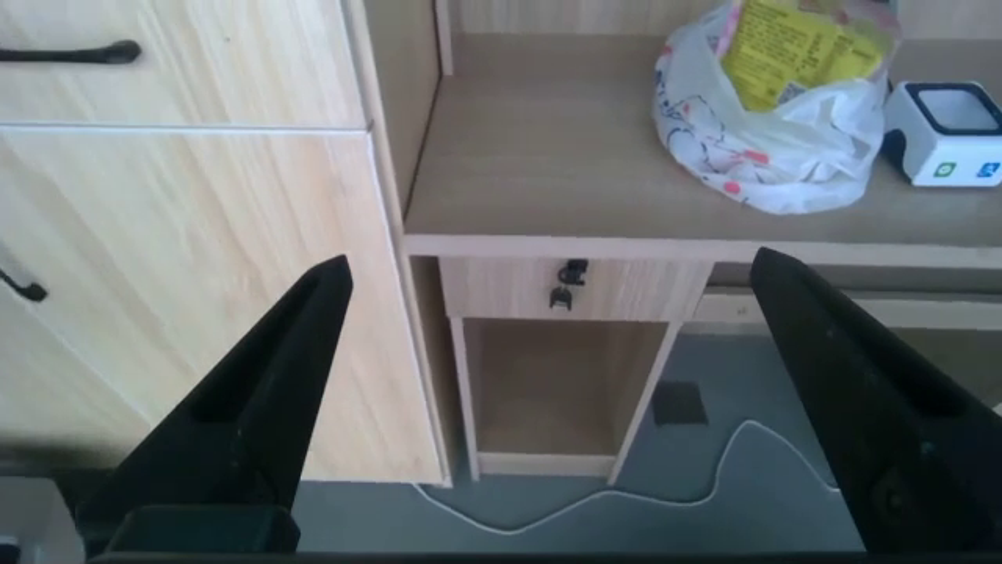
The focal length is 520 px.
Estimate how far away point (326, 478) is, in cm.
94.6
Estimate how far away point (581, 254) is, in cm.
51.1
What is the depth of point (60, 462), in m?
0.932
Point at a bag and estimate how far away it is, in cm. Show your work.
Location: (785, 159)
Edge pixels: (656, 72), (873, 159)
Span in pixels = sqrt((873 - 656)**2 + (159 - 72)**2) = 234 px
Actual span ~ 23.6 cm
Depth = focal length * actual span / span in pixels = 520 * 23.6 / 234 = 52.4 cm
